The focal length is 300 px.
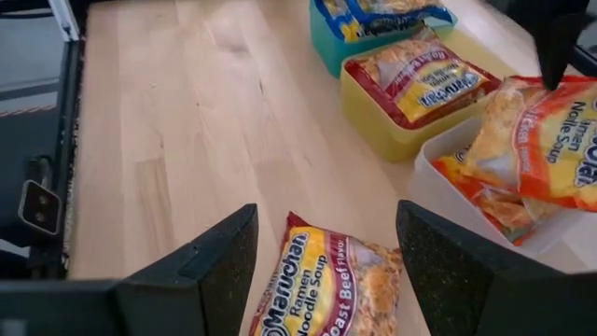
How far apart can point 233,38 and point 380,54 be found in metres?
0.251

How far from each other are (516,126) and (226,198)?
0.949ft

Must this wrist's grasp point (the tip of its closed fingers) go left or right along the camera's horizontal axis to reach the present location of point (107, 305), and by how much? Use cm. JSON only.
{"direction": "left", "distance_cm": 3.2}

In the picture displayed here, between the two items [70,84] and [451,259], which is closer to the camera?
[451,259]

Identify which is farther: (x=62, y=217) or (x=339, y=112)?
(x=339, y=112)

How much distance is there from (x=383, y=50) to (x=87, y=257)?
1.230ft

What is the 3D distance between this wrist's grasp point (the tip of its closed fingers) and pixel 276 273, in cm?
16.5

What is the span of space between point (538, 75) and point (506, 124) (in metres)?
0.269

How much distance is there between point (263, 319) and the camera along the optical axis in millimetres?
232

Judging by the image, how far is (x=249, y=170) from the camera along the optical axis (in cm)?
34.4

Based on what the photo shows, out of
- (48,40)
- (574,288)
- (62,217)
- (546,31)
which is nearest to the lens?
(574,288)

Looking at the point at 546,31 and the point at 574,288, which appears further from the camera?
the point at 546,31

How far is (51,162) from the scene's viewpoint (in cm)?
33.7

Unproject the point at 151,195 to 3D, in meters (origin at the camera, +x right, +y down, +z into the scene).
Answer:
(-0.157, 0.029, 0.323)

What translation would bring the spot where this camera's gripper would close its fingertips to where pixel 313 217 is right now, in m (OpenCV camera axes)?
(0.006, 0.032, 0.205)

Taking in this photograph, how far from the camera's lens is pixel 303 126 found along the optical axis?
1.255 ft

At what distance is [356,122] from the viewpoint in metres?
0.370

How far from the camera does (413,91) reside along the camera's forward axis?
0.314 m

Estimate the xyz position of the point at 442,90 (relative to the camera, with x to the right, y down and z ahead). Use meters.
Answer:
(0.152, -0.082, 0.316)

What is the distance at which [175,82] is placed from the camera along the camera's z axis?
1.376 ft

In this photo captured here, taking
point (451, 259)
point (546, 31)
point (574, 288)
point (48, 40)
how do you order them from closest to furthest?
point (574, 288), point (451, 259), point (546, 31), point (48, 40)

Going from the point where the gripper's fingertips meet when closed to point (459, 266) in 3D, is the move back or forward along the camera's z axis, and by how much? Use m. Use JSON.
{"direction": "back", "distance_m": 0.038}

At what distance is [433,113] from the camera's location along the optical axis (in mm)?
308

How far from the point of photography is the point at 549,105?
0.877 ft

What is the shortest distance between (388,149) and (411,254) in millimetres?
255

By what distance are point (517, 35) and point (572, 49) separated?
0.353 m

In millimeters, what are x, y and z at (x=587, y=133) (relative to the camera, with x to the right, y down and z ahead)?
(235, -28, 243)
